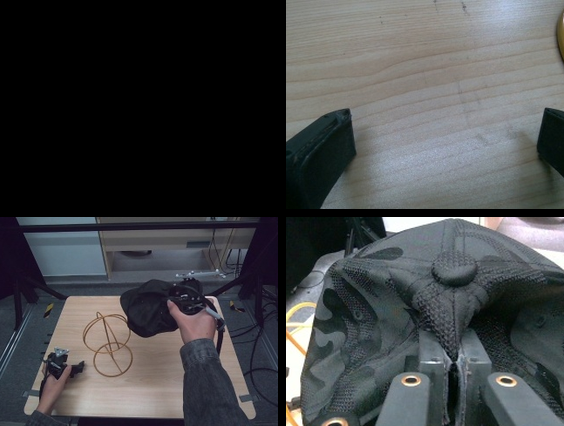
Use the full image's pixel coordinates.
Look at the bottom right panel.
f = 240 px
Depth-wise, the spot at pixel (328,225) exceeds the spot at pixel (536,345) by 4.9 ft.
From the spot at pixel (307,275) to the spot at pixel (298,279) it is 0.3 ft.
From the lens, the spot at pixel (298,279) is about 5.3 ft away.
